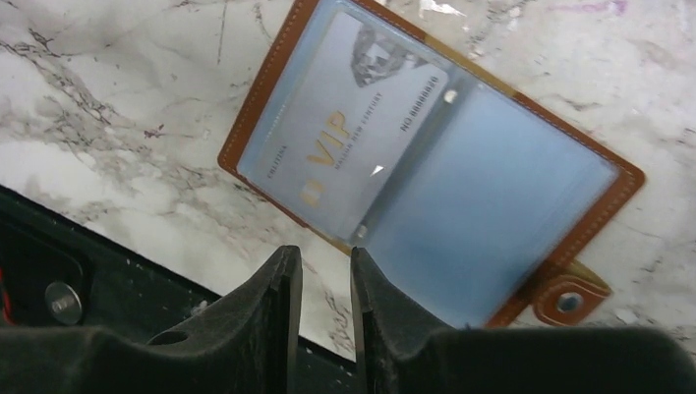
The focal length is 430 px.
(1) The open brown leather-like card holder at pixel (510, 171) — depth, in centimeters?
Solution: Roughly 17.1 centimeters from the viewpoint.
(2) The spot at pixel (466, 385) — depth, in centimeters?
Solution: Roughly 3.1 centimeters from the viewpoint.
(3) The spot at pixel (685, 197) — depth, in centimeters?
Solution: Roughly 16.5 centimeters from the viewpoint.
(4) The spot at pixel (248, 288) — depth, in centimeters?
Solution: Roughly 10.3 centimeters from the viewpoint.
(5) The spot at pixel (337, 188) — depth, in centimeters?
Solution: Roughly 19.5 centimeters from the viewpoint.
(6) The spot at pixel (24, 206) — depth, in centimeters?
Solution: Roughly 27.2 centimeters from the viewpoint.
